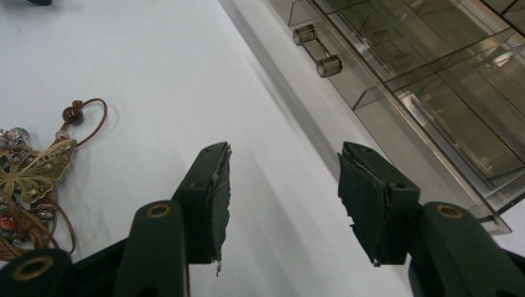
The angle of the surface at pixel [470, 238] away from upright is 51 degrees.
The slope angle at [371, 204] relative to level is 86 degrees.
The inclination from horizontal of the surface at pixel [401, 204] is 45 degrees.
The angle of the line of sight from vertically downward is 28 degrees.
